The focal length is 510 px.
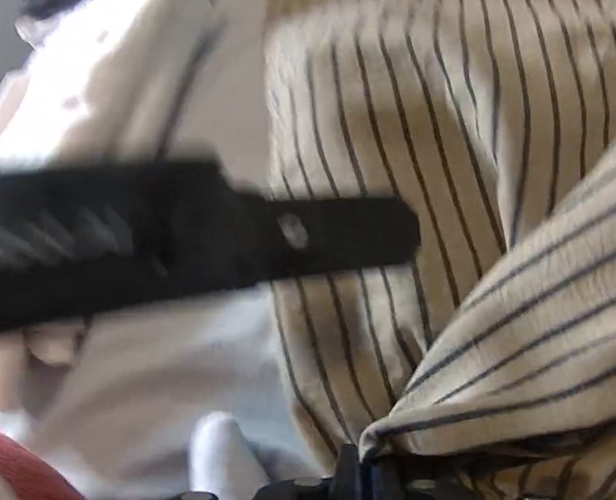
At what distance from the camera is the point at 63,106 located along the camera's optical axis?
1.131 feet

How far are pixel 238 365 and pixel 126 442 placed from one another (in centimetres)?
9.8

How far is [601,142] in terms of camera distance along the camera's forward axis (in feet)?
0.550

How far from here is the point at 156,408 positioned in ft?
0.895

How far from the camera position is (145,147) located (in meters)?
0.361

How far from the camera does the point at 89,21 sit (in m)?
0.381

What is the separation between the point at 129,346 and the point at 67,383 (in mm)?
61

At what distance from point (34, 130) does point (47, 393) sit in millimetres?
200

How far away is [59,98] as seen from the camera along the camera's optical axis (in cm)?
35.8

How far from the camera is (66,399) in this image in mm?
313

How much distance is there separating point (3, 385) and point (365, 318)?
26.7 centimetres

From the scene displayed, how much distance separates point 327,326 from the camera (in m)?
0.166

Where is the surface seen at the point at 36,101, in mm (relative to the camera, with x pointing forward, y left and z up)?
(394, 241, 139)

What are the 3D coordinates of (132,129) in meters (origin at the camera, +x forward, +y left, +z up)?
(0.353, 0.129, 0.091)

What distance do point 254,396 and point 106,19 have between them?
12.91 inches

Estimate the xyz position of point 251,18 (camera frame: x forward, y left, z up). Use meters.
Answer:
(0.400, 0.051, 0.197)

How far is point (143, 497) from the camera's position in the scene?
0.254 meters
